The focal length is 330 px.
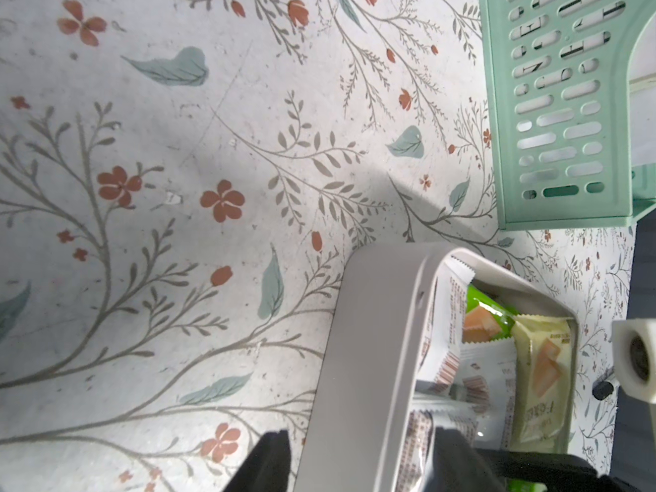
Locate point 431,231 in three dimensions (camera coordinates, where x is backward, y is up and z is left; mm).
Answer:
(-223, 9, -71)

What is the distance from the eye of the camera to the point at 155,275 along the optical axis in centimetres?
13.1

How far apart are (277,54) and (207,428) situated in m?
0.157

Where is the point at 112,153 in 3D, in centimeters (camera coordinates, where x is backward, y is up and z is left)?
(-12.4, 3.0, 7.4)

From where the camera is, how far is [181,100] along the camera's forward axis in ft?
0.448

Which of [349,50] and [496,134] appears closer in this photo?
[349,50]

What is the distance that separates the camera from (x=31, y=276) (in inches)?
4.42

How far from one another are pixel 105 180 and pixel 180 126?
0.106 ft

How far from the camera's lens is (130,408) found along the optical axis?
12.6 cm

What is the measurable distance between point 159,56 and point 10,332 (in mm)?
99

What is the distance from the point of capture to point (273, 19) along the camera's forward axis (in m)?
0.158

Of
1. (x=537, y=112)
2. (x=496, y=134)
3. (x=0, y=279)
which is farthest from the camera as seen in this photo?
(x=496, y=134)

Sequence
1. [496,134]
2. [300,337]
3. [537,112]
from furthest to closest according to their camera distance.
[496,134]
[537,112]
[300,337]

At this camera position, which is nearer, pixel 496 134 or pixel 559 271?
pixel 496 134

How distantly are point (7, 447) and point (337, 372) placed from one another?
116 millimetres

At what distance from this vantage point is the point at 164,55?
0.134 m

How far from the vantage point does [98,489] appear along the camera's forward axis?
0.397 feet

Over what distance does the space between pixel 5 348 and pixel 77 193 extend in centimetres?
4.9

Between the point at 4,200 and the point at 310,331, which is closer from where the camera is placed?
the point at 4,200

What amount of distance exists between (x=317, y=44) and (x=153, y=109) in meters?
0.085

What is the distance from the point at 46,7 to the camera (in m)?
0.115

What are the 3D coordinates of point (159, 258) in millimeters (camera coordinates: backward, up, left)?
(-132, -5, 63)

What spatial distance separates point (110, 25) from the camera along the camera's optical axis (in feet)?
0.408
